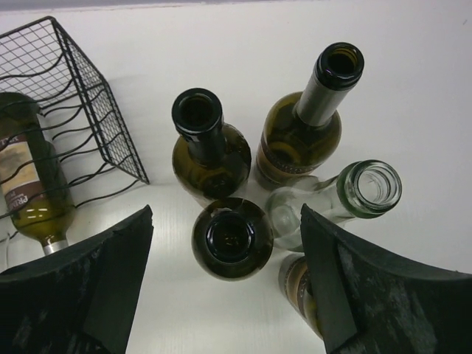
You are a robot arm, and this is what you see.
[request] from the fingertips to the brown label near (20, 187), what's the x, y, z offset in centimetres? axes are x right, y down, z forward.
[reply] (-27.0, -0.8, 21.4)
[request] Starting at the gripper's fingertips, how far do you go along each camera axis (x right, y down, z forward) to get to the wine bottle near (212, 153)? Answer in centimetres as x, y, z.
[reply] (-1.2, -3.8, 5.6)
